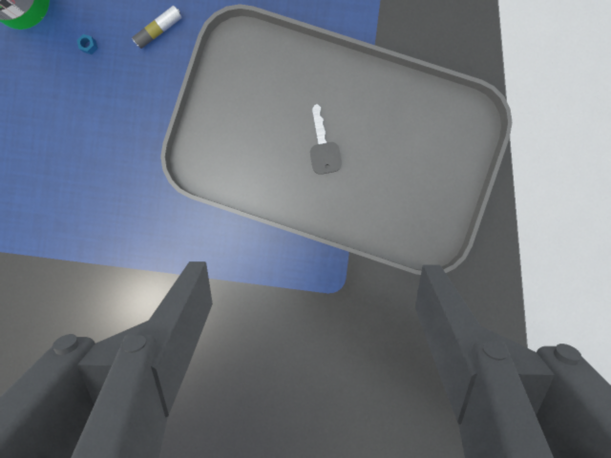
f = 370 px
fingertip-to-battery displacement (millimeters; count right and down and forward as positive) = [-132, -74, 248]
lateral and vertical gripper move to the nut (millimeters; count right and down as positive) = [-197, -64]
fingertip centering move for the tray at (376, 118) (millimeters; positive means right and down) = [51, -7]
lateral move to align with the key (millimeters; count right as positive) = 7
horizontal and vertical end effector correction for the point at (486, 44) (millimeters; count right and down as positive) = [142, -62]
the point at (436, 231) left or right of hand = right
